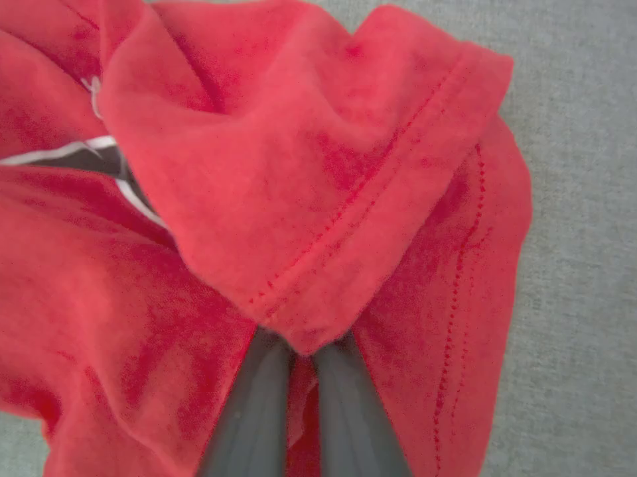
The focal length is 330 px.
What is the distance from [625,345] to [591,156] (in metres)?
0.069

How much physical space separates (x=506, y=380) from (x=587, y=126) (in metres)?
0.103

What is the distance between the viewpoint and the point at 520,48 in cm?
13.6

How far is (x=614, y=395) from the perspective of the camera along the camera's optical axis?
107 mm

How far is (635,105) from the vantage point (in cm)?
12.8

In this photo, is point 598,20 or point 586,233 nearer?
point 586,233

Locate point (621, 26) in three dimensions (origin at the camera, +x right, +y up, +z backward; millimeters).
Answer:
(136, 95, -139)

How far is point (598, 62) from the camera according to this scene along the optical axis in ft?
0.438

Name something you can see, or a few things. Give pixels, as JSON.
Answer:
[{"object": "red cloth", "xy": [290, 172]}]

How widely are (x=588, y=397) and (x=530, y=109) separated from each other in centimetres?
10.6

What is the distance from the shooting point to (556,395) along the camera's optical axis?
10.8cm

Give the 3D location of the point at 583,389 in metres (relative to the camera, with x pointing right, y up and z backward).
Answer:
(0.088, -0.050, -0.108)

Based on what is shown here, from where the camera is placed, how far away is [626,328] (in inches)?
4.35

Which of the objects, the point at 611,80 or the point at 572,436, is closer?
the point at 572,436

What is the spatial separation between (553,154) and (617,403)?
0.089 meters

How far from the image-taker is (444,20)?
0.139 metres

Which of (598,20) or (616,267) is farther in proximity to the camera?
(598,20)

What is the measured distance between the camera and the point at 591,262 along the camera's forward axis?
0.379 feet
